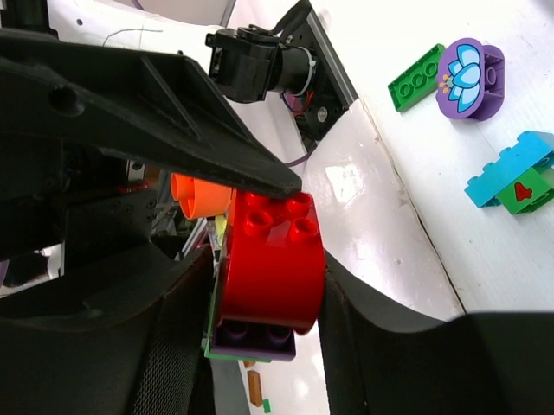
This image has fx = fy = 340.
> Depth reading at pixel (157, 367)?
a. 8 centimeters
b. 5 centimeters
a.
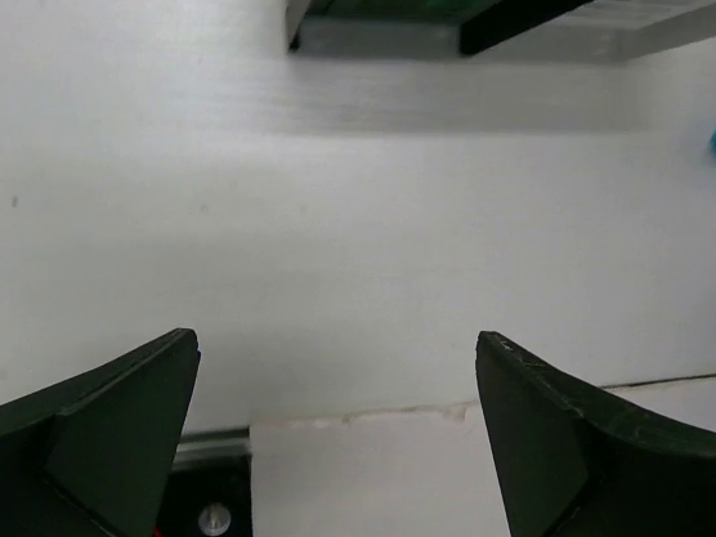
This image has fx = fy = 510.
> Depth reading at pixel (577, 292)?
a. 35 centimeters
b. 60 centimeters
a.
